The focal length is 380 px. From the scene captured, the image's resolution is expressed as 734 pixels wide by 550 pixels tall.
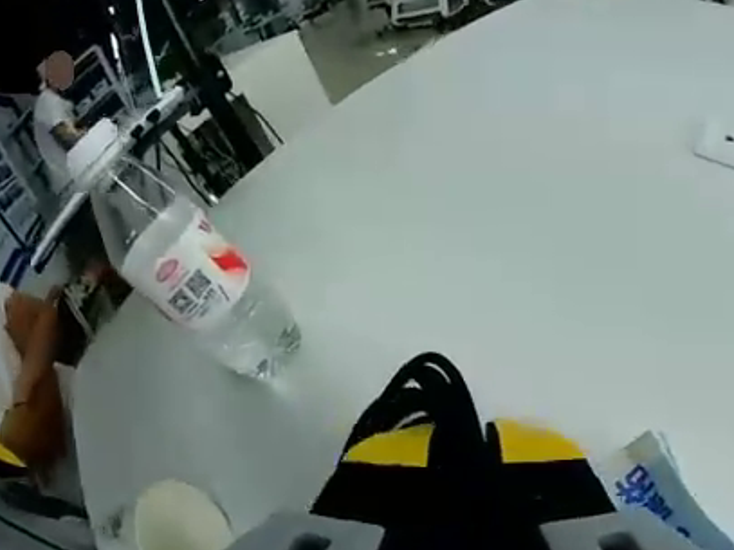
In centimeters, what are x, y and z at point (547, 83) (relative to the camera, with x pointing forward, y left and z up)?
(32.8, -17.9, 20.0)

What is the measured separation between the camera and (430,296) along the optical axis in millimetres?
221

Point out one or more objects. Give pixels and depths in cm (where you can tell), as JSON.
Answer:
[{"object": "black cable coil", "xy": [421, 392]}, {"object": "paper cup", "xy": [181, 525], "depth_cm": 19.0}, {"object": "blue packet", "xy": [688, 525], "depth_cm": 7.2}, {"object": "water bottle", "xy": [193, 275]}]

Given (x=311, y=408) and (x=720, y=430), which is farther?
(x=311, y=408)

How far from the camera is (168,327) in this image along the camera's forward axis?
33.0 centimetres

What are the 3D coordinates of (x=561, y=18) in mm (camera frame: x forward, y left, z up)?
(460, -295, 423)

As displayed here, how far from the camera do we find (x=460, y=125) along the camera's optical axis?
13.11 inches

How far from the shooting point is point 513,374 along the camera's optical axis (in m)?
0.169

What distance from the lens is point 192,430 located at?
23.7cm

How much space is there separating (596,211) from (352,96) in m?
0.413

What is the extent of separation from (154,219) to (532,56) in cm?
45.1

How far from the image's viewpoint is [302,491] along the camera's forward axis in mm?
177

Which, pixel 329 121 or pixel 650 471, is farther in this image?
pixel 329 121

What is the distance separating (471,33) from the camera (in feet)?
1.751

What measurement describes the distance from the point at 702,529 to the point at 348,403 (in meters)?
0.176

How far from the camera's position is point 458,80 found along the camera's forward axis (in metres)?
0.409

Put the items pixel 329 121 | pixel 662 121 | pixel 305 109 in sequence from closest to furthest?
pixel 662 121 → pixel 329 121 → pixel 305 109

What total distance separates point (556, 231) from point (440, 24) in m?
3.149
